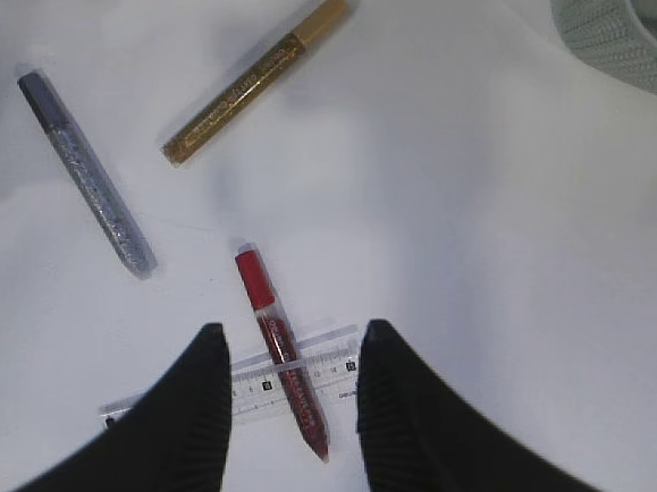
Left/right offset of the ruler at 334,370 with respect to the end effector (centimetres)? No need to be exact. Right by 3 cm
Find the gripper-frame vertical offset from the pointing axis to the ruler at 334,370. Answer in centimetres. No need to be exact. Down by 14 cm
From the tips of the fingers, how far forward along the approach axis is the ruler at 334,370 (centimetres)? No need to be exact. 15 cm
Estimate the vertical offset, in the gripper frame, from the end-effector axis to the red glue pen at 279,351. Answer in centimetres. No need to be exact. Down by 13 cm
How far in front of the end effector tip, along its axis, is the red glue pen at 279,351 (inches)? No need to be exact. 6 in
